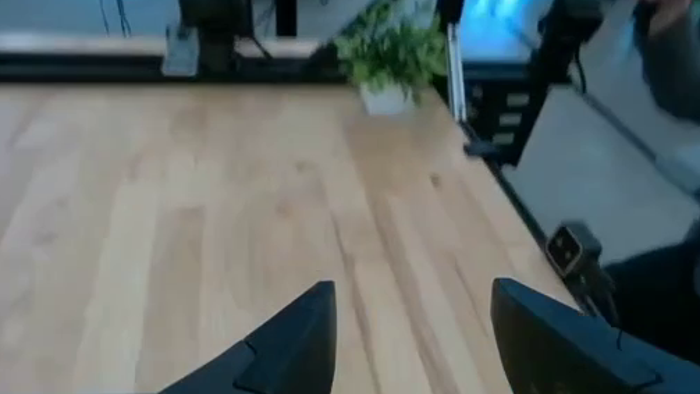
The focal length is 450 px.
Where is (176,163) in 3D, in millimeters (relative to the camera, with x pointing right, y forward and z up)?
(-213, 564, 40)

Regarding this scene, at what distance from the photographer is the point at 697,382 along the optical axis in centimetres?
5.6

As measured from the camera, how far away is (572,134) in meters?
2.425

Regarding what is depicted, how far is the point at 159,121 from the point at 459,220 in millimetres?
422

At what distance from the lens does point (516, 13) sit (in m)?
3.619

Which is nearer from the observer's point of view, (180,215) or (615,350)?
(615,350)

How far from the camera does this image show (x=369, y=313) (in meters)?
0.421

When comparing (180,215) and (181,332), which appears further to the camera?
(180,215)

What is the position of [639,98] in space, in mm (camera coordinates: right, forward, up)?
(1871, 2838, 639)

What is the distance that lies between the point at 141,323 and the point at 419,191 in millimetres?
342

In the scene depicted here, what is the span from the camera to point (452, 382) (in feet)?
1.227

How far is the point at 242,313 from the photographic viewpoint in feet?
1.341

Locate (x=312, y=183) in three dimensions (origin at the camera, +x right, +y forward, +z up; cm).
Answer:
(-4.6, 56.0, 1.7)

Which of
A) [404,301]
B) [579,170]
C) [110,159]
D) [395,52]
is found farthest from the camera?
[579,170]

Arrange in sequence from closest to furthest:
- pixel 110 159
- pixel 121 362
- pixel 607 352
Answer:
pixel 607 352 → pixel 121 362 → pixel 110 159

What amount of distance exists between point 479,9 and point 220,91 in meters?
3.431

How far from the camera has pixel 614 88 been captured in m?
2.913

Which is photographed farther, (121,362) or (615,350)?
(121,362)

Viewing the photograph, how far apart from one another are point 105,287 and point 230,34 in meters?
0.441

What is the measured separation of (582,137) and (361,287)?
2368 mm

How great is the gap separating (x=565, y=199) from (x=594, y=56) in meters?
1.910

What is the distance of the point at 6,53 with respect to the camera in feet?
2.278

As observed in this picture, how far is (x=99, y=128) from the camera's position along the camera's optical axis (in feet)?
1.977
